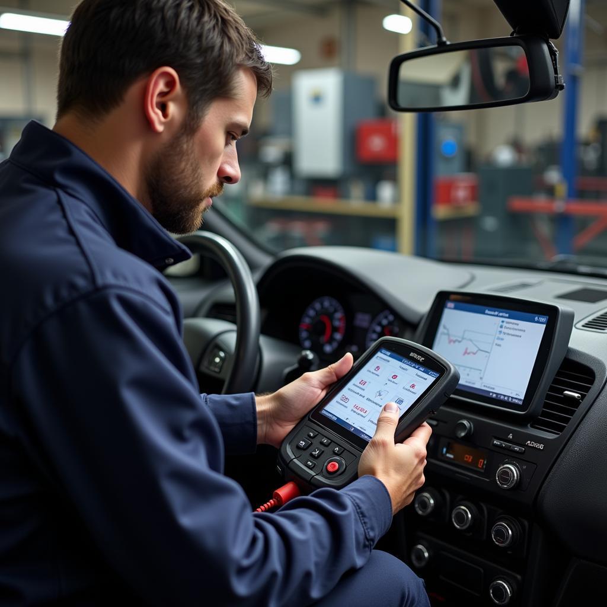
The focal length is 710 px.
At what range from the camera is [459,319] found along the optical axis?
143 centimetres

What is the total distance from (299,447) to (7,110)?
43.6 feet

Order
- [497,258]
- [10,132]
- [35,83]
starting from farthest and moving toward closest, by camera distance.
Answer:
1. [35,83]
2. [10,132]
3. [497,258]

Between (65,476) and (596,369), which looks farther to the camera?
(596,369)

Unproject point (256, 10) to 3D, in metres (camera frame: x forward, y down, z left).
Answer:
(11.71, -4.86, 0.78)

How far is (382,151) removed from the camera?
7.69 metres

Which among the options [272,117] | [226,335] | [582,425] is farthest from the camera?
[272,117]

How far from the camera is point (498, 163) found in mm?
7852

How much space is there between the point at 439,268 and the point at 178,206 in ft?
3.39

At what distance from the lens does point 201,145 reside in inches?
34.8

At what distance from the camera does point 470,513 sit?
1.32 metres

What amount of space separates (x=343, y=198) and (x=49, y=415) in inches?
293

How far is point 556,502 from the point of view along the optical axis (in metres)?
1.17

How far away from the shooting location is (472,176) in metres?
8.16

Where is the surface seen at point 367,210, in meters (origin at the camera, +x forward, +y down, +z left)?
(7.28, -0.96, -0.66)

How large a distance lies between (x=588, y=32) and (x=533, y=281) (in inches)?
414

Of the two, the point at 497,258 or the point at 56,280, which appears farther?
the point at 497,258

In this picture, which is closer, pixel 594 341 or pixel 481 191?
pixel 594 341

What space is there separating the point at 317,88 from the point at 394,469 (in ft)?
25.0

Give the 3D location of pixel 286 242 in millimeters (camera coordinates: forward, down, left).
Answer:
(8414, -732, 201)

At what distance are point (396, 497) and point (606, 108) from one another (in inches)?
483

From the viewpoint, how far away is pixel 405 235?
19.6ft

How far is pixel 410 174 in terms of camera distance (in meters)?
5.54
